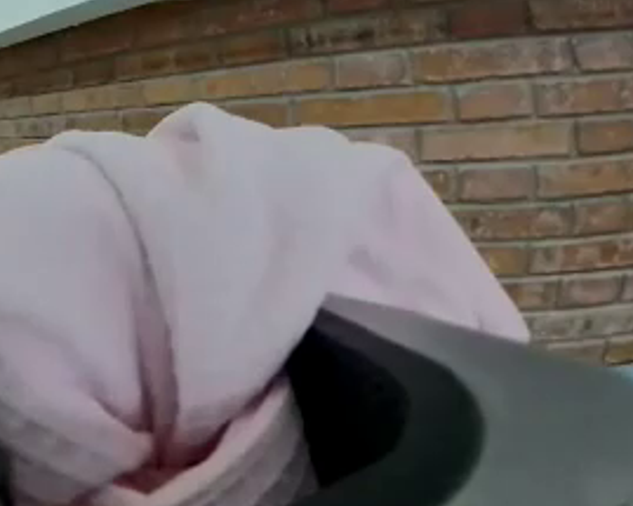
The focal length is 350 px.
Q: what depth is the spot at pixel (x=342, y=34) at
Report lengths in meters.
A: 0.502 meters
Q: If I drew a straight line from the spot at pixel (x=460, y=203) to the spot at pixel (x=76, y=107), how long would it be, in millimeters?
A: 771 millimeters
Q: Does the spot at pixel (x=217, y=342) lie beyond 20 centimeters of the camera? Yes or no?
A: No
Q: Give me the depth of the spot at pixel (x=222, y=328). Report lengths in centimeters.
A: 9.4 centimeters
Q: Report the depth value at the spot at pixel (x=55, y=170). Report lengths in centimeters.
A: 7.2 centimeters
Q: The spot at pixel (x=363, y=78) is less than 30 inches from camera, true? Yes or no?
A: Yes
